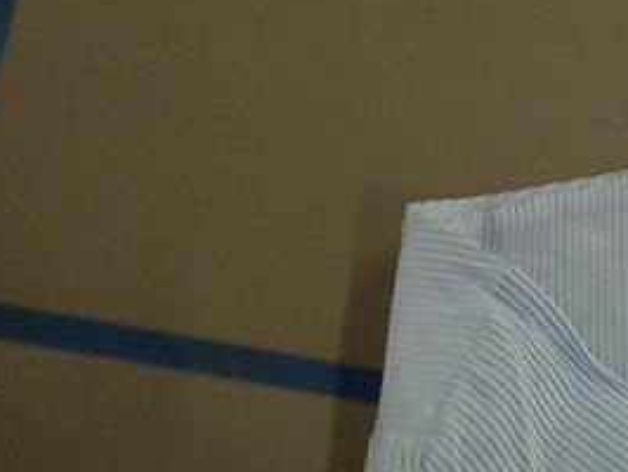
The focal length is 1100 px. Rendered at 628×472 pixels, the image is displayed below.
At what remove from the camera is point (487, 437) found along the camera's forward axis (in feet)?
0.927

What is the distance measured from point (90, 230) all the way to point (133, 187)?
0.017 m

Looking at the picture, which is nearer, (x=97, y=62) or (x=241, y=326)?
(x=241, y=326)

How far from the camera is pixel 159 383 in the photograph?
0.988 feet

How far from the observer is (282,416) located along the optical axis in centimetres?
29.8

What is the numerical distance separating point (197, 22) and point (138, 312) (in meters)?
0.094

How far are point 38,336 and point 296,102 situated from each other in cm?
10.0

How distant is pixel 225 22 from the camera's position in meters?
0.349

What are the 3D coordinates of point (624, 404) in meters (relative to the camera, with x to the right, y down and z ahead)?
(0.084, 0.045, 0.289)

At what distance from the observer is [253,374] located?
11.86 inches

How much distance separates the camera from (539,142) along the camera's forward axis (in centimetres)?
33.6

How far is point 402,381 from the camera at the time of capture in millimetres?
288

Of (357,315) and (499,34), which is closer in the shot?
(357,315)

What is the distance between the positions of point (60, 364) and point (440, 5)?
0.521 ft

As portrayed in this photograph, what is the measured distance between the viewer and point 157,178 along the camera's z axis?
0.328 meters

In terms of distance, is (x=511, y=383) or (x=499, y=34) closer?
(x=511, y=383)

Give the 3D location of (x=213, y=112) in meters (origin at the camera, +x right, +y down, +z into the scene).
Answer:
(-0.029, -0.036, 0.337)

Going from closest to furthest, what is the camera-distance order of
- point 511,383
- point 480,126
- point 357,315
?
point 511,383 < point 357,315 < point 480,126

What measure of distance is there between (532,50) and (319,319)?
112mm

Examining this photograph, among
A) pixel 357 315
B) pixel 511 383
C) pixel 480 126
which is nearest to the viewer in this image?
pixel 511 383

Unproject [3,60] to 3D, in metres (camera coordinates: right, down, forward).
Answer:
(-0.088, -0.050, 0.343)

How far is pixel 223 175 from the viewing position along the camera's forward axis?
12.92 inches

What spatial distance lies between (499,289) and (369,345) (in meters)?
0.040
